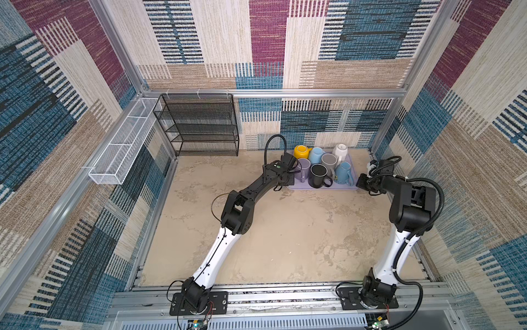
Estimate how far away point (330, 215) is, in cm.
97.1
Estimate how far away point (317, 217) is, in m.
0.96
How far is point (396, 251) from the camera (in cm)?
60.7
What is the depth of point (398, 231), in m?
0.59
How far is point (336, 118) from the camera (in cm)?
112.0
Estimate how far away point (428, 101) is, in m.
0.84
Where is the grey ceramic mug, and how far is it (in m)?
(330, 160), 1.030 m
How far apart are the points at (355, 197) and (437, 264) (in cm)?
39.8
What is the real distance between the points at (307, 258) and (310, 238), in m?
0.09
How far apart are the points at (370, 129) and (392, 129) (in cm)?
11.3
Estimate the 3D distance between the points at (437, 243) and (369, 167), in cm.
39.6
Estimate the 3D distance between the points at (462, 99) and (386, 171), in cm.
33.0
